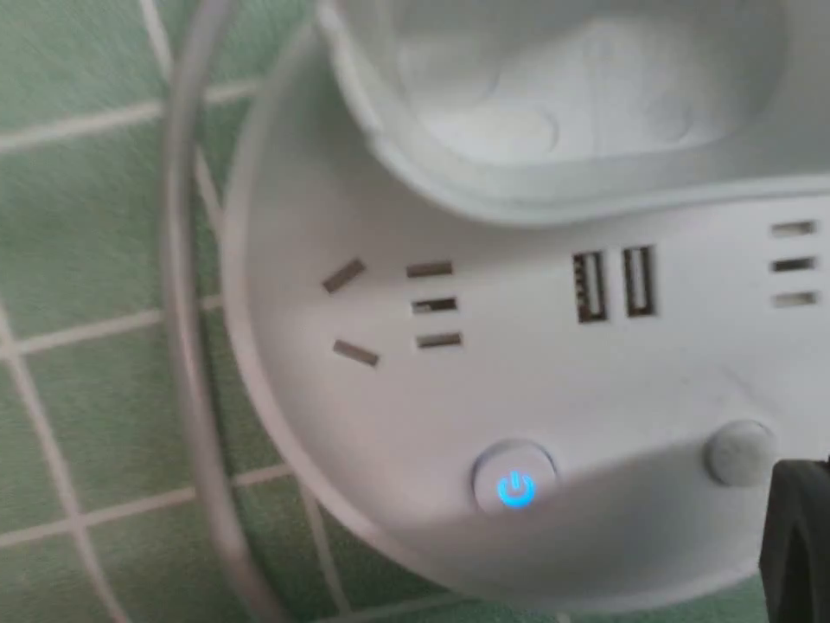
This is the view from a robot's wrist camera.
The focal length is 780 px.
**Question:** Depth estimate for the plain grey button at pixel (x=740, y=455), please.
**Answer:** 14.0cm

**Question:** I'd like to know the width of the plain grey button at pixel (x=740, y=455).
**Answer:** 1.3cm

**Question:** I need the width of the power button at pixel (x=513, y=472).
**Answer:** 1.4cm

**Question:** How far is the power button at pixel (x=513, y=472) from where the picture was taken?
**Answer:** 13.6cm

